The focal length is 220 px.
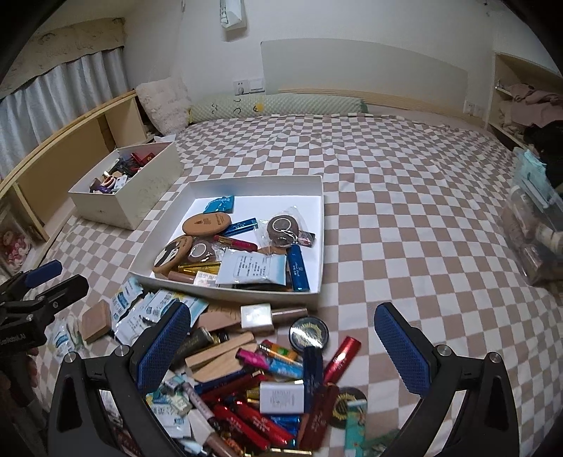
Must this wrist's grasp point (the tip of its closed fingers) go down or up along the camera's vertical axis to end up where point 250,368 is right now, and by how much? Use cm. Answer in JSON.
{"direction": "down", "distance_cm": 10.7}

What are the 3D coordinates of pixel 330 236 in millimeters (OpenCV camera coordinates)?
(83, -9, 375)

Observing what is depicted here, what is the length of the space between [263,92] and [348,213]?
95.2 cm

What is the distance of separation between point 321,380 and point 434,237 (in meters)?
0.327

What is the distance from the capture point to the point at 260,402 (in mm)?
180

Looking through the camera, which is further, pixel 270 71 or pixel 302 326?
pixel 270 71

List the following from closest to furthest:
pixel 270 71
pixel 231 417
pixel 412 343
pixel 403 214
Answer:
pixel 412 343 → pixel 231 417 → pixel 403 214 → pixel 270 71

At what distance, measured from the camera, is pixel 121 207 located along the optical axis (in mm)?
393

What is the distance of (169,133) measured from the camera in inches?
33.43

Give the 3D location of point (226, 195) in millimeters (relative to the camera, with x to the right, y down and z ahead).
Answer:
(-134, -109, 489)

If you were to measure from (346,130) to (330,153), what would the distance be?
0.240 meters

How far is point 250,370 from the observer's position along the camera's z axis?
0.211 m

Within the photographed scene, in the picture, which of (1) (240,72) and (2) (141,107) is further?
(1) (240,72)

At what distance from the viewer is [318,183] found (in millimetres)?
436

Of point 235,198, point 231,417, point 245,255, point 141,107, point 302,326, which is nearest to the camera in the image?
point 231,417

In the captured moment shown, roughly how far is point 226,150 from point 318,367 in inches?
27.73

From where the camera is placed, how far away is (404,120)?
2.533ft

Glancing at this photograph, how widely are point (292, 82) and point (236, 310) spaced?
43.91 inches

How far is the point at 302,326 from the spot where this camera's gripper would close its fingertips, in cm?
14.1

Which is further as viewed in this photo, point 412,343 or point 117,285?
point 117,285

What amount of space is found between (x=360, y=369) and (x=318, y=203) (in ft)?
1.063

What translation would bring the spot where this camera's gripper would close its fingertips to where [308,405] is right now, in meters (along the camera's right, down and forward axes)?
(0.025, 0.137, 0.052)

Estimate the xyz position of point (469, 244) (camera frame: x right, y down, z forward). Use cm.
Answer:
(37.2, 0.5, 31.7)

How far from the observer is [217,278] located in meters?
0.296

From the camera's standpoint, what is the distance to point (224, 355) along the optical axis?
0.235 metres

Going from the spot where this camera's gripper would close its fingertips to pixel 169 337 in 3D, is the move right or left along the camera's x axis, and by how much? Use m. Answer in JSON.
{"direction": "left", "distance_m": 0.054}

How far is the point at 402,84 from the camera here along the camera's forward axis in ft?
2.599
